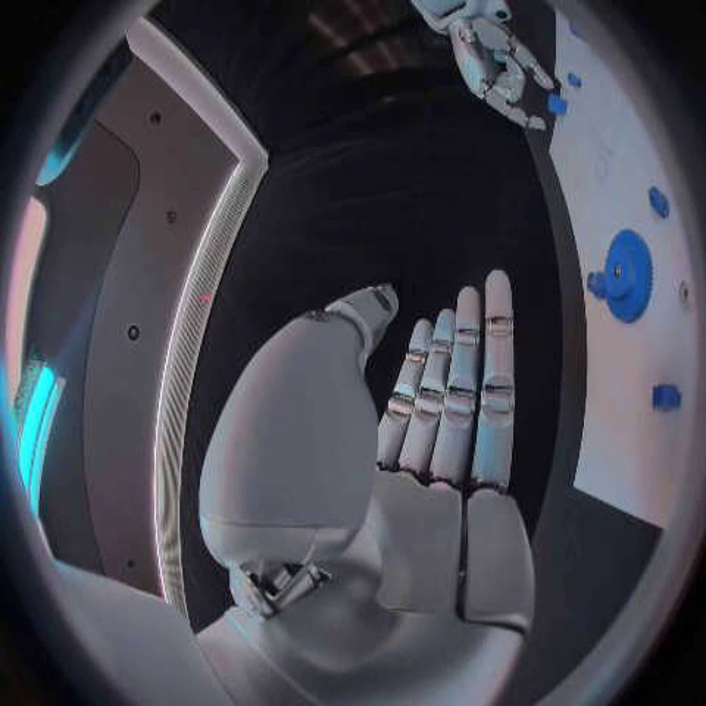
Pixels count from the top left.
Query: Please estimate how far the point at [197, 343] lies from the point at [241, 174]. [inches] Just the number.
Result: 24.1
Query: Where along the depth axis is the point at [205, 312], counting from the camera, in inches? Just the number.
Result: 25.1
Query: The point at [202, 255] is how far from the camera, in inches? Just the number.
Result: 24.1
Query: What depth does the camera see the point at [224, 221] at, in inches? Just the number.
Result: 25.7
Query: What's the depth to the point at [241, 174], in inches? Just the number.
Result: 26.1
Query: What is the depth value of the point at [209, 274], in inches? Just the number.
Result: 25.1
